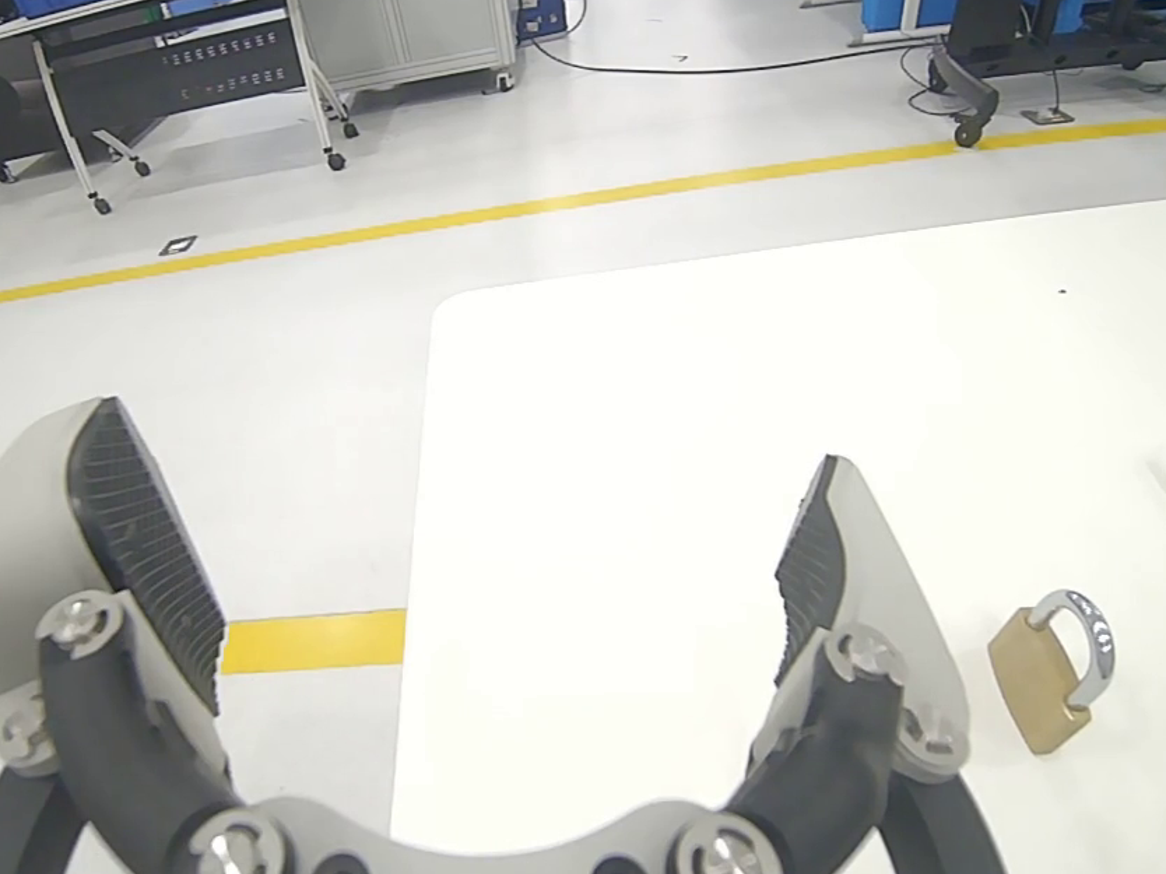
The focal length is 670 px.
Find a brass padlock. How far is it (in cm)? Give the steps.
Location: (1046, 695)
Edge pixels: (1028, 607), (1086, 722)
Span in pixels = sqrt((1086 - 1028)^2 + (722 - 607)^2) = 129 px
Actual span: about 4.3 cm
Depth = focal length * actual span / span in pixels = 670 * 4.3 / 129 = 22.3 cm
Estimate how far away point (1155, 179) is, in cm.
171.6
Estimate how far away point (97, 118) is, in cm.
277.9
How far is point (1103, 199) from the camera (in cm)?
168.2
